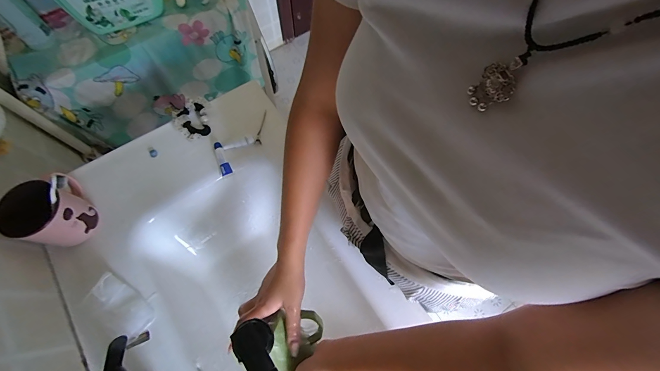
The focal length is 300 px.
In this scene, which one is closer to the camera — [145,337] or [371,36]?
[371,36]

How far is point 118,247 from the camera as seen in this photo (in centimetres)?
52.9

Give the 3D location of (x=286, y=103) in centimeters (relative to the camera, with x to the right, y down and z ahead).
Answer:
(-24.5, -46.5, 171.6)

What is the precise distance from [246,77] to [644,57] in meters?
0.99

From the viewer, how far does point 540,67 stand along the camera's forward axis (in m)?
0.13

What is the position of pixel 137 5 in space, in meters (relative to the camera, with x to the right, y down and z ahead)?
(-0.446, -0.417, 0.701)

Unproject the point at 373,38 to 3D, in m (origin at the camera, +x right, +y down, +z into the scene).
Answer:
(0.028, -0.095, 0.195)

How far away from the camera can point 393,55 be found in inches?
7.31

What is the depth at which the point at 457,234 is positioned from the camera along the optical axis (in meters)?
0.19

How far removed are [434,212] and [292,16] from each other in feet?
5.94

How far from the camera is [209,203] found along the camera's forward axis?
23.79 inches

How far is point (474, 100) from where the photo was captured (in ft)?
0.51

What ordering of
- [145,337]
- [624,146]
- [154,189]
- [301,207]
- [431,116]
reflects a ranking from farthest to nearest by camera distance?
[154,189]
[145,337]
[301,207]
[431,116]
[624,146]

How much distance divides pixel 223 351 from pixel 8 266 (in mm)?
347

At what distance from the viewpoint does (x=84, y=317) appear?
1.568ft

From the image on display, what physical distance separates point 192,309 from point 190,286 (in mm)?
43

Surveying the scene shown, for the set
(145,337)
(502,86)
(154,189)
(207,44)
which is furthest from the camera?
(207,44)

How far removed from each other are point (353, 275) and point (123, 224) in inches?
16.65

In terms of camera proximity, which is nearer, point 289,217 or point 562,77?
point 562,77

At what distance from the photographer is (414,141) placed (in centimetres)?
19.2

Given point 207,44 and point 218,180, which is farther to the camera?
point 207,44

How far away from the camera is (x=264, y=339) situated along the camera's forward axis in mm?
365

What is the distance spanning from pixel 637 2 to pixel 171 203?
62.7cm
